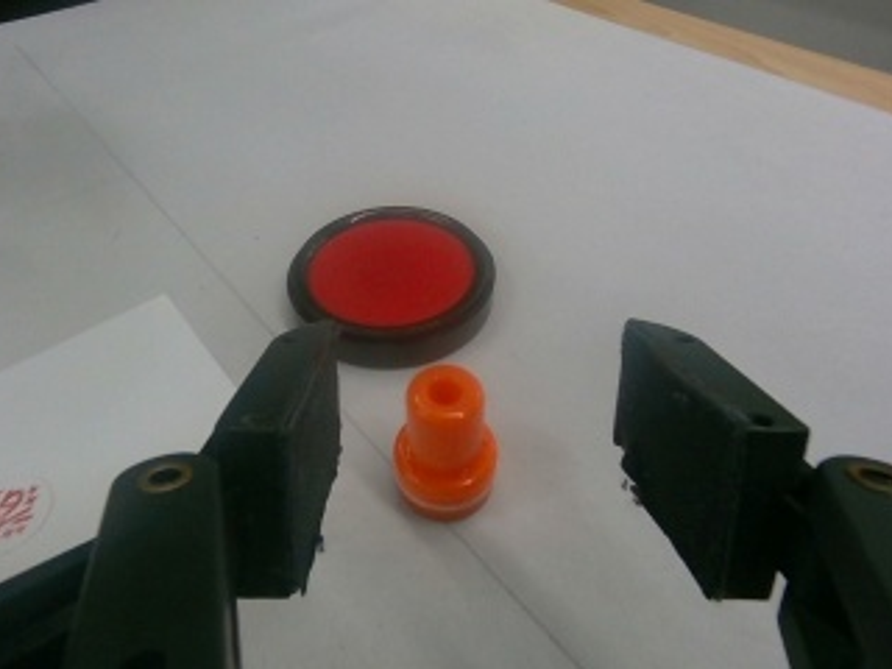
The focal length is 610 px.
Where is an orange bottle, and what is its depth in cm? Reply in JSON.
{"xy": [444, 447], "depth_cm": 13.9}
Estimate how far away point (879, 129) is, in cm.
28.1
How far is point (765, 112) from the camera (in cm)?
29.5
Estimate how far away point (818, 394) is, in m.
0.178
